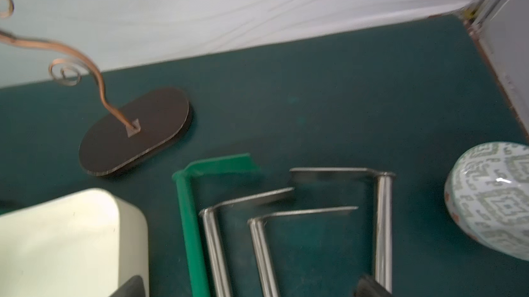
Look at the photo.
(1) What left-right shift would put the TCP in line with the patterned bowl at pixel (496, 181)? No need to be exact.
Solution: Should be 27cm to the right.
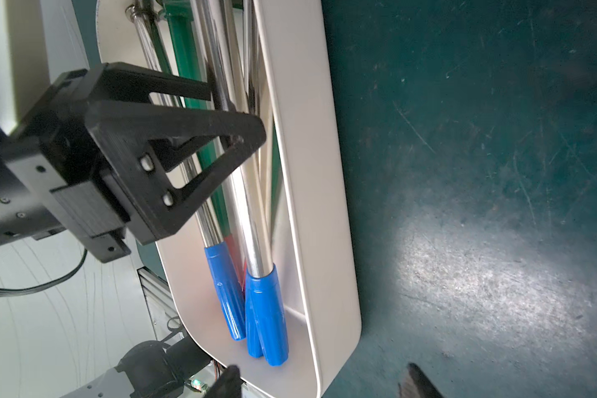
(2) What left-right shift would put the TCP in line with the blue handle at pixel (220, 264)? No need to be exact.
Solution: Should be 11cm to the left.
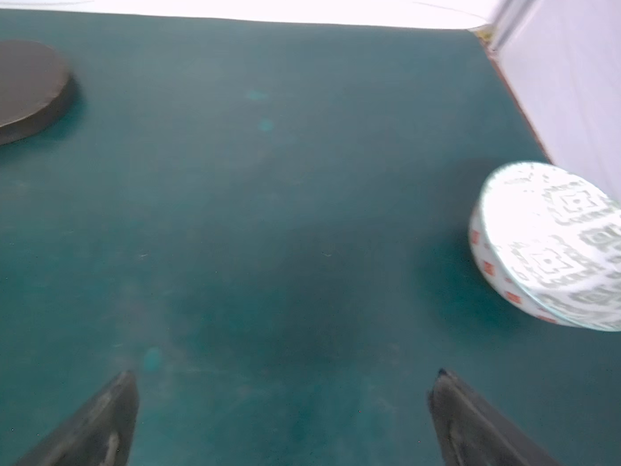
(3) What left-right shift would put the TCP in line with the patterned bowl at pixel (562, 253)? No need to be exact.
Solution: Should be 22cm to the right.
